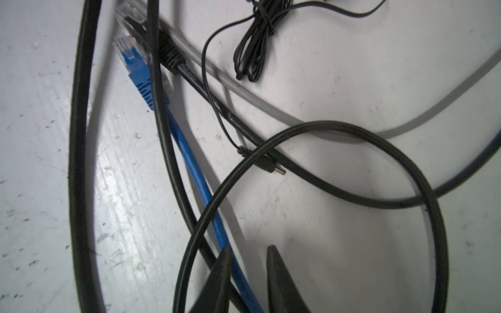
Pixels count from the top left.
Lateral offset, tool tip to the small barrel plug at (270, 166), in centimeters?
Right by 1.5 cm.
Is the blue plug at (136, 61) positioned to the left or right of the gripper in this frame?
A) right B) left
B)
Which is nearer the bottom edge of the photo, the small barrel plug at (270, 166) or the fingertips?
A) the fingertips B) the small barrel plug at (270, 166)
A)
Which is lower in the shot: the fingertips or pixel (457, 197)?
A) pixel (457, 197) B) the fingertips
B)
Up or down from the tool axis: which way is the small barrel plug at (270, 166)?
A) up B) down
A)
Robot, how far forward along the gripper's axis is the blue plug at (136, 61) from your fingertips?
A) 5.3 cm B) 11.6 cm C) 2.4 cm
A)
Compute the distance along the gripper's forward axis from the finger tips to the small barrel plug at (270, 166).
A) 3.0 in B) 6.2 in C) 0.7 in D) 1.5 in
D)
